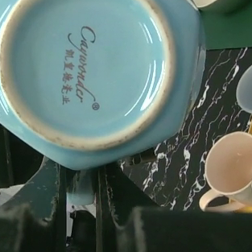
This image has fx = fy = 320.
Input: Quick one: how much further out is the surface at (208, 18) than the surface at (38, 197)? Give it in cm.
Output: Roughly 69.8 cm.
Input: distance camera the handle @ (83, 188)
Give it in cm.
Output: Roughly 11.3 cm.
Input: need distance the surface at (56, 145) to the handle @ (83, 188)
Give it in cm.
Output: Roughly 3.8 cm.
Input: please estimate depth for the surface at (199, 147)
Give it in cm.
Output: Roughly 63.2 cm.
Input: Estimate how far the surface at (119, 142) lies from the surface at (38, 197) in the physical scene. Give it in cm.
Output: Roughly 2.6 cm.
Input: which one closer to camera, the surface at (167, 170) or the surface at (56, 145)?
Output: The surface at (56, 145).
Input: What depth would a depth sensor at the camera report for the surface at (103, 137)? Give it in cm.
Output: Roughly 8.2 cm.
